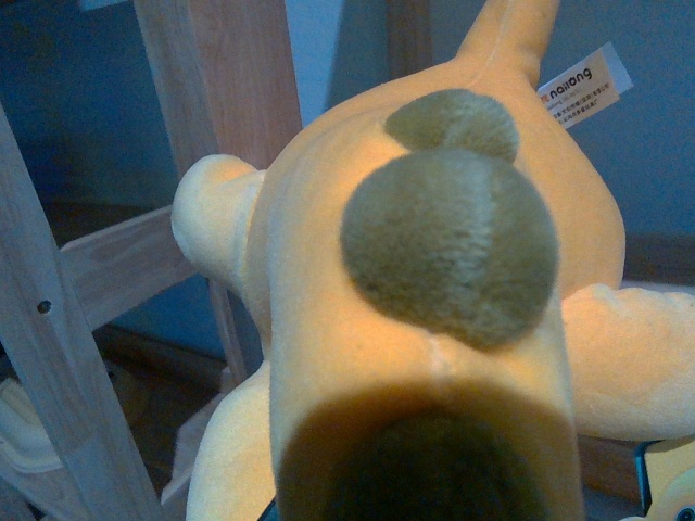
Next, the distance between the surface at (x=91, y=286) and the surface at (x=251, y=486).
Close to 36.2 cm.

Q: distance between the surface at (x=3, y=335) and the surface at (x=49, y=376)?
It's about 5.5 cm.

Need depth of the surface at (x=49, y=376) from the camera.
Around 38.0 cm.

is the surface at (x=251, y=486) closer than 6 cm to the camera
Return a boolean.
false

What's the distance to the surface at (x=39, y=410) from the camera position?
38.1 cm, roughly.

